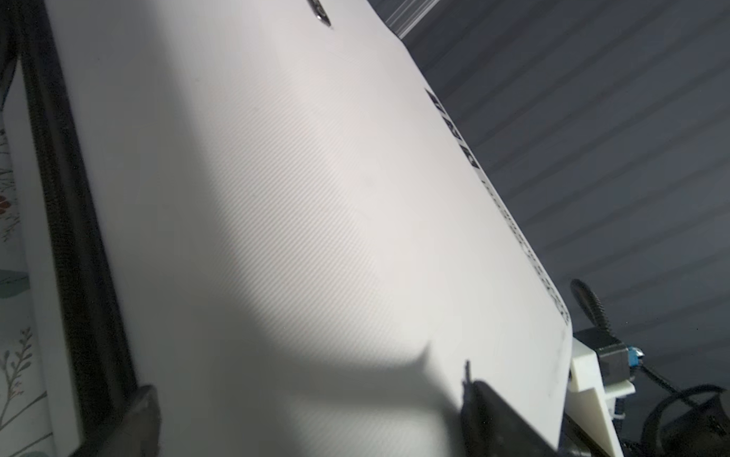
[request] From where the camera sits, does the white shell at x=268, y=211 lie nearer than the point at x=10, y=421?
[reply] yes
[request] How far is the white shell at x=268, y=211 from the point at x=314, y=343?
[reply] around 3cm
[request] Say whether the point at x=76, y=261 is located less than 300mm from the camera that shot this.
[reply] yes
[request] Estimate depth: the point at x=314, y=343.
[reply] around 9cm
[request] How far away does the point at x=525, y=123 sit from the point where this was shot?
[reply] around 71cm
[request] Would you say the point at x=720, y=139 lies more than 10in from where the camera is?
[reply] yes
